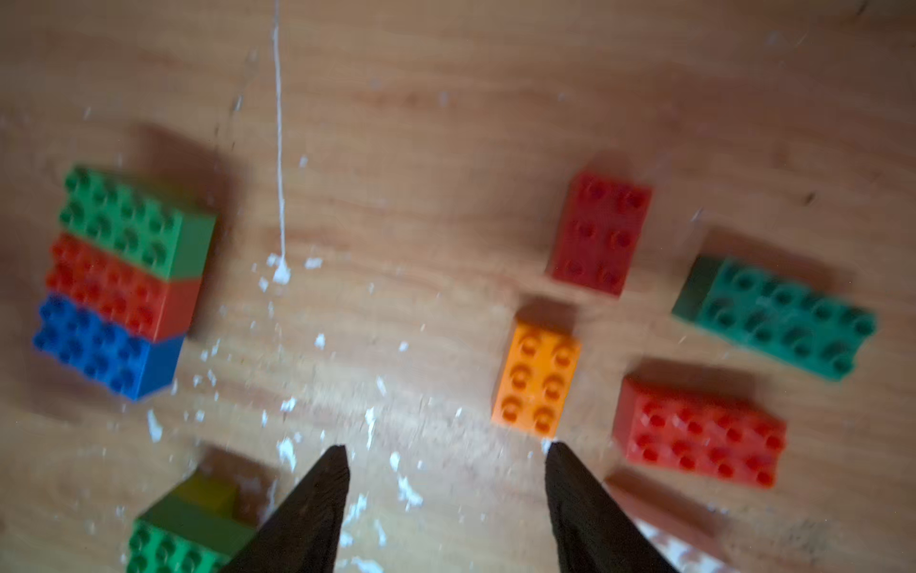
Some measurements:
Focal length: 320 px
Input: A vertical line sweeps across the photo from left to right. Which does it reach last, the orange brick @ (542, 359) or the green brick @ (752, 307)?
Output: The green brick.
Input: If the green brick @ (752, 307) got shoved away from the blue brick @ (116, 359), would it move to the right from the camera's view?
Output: Yes.
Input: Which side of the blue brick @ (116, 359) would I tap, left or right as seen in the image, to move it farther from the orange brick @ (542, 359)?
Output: Right.
